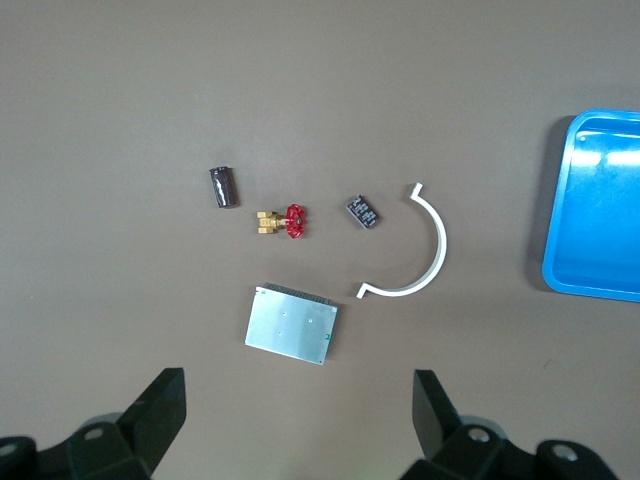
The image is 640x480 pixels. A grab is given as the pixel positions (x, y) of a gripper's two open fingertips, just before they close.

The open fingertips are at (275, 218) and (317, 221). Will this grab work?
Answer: Yes

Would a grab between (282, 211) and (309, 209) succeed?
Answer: Yes

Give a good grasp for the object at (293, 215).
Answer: [[283, 220], [310, 220]]

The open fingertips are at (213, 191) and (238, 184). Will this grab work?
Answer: Yes

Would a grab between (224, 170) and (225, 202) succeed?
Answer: No

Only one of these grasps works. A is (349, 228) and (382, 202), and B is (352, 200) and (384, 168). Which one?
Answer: A

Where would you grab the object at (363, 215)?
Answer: [[351, 222], [374, 201]]

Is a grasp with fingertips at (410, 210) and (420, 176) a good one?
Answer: Yes

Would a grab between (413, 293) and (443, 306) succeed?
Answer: No

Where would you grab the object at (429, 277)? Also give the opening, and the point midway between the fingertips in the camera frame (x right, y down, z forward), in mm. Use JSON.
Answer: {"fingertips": [[425, 260], [443, 269]], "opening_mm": 31, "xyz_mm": [173, 32, 604]}

